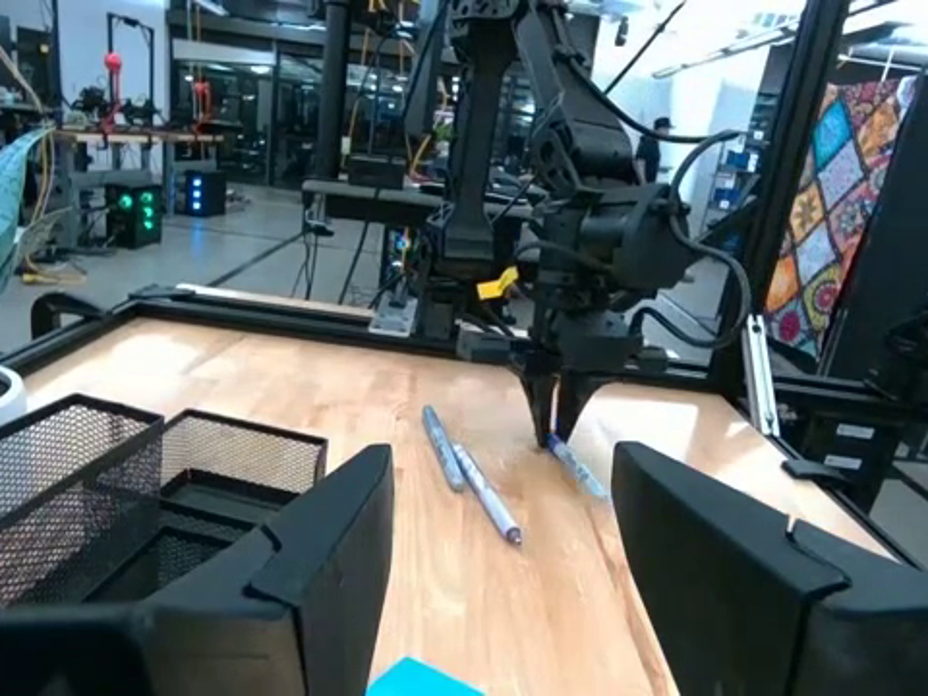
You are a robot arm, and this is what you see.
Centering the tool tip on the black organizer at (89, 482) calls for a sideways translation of 7.5 in to the left.
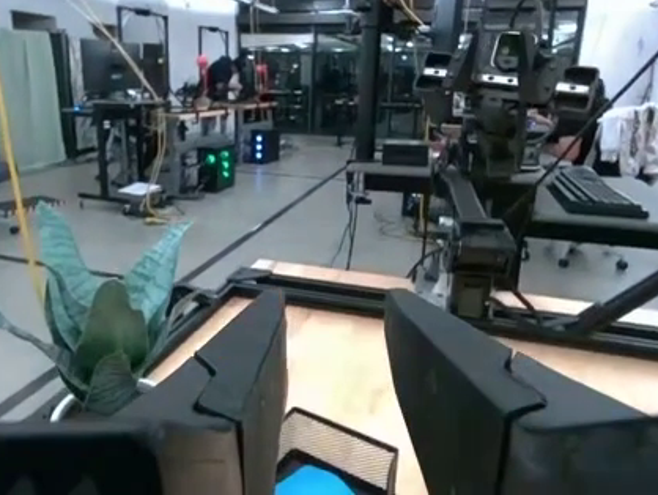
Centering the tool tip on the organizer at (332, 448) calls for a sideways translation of 1.2 in to the right.
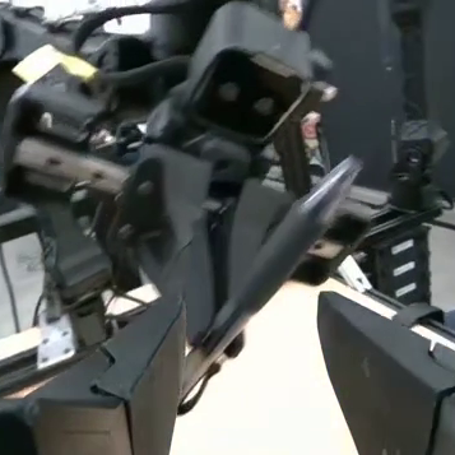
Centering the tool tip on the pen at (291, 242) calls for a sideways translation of 0.5 in to the right.
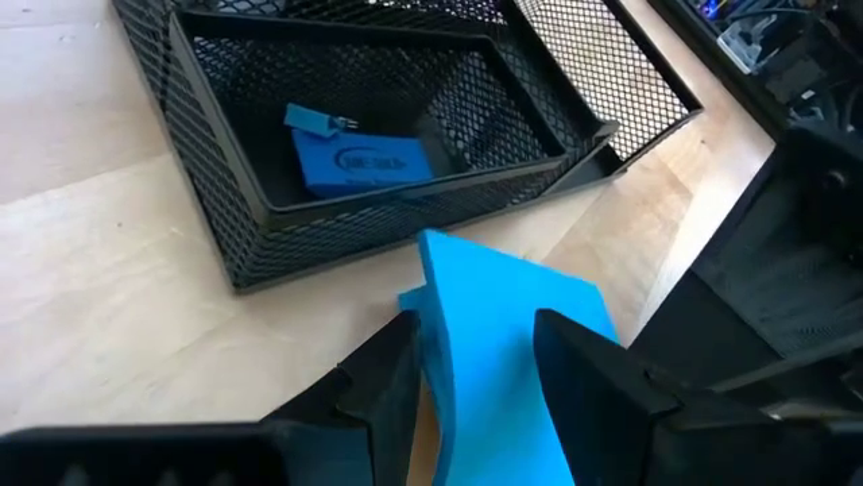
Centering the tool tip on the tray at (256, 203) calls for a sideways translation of 1.7 in to the left.
